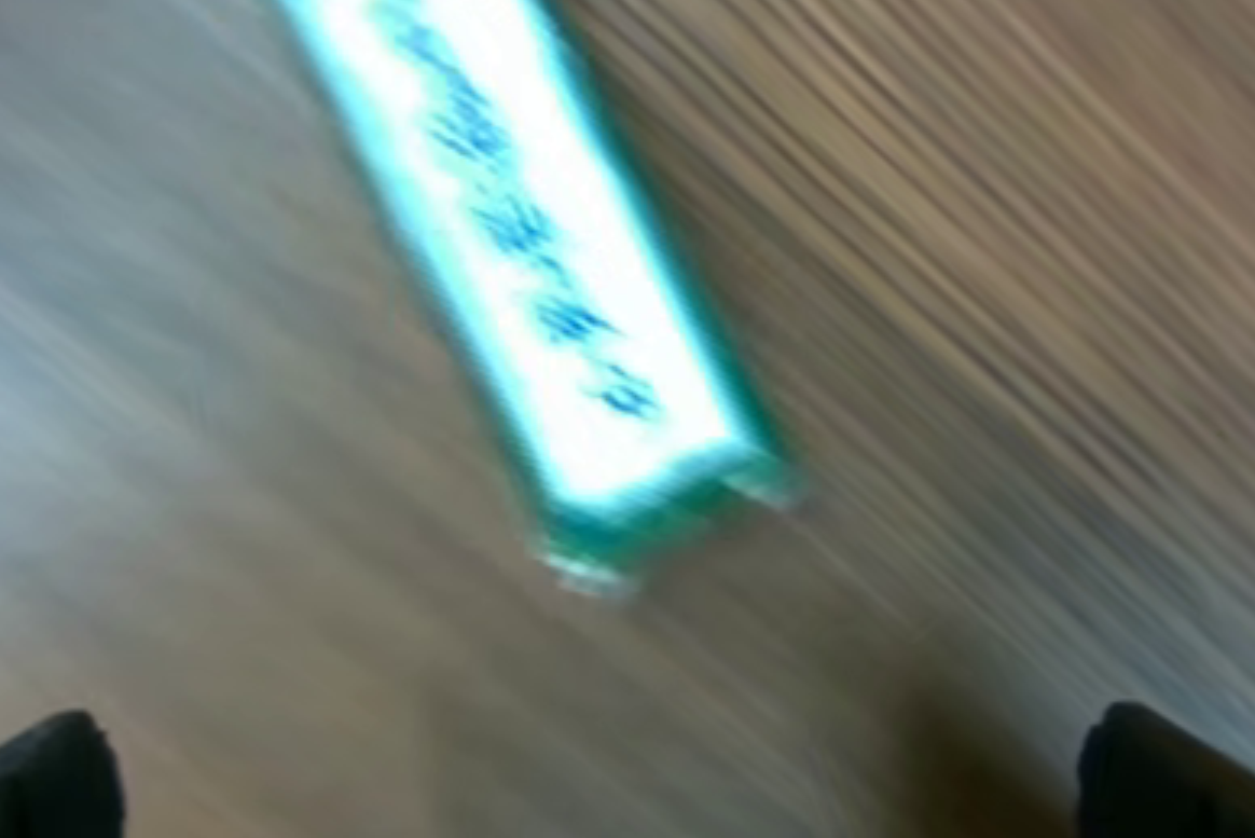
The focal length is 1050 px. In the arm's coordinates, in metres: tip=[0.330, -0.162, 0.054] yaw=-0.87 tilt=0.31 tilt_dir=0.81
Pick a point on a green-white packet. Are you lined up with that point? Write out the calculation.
Green-white packet: at (506, 202)
Where the gripper would land: (613, 558)
Gap right in the picture ≈ -0.013 m
Gap up in the picture ≈ 0.051 m
Picture right, in the arm's axes = (cos(yaw), sin(yaw)) = (cos(-0.87), sin(-0.87)) = (0.645, -0.764)
Picture up, in the arm's axes = (-sin(yaw), cos(yaw)) = (0.764, 0.645)
Move = gap right × picture right + gap up × picture up = -0.013 × (0.645, -0.764) + 0.051 × (0.764, 0.645) = (0.031, 0.043) m
New position = tip + move = (0.330, -0.162) + (0.031, 0.043) = (0.361, -0.119) m
Length of the move = √(0.031² + 0.043²) = 0.053 m
Lined up (within 0.02 m)? 0.053 ≥ 0.02, so no
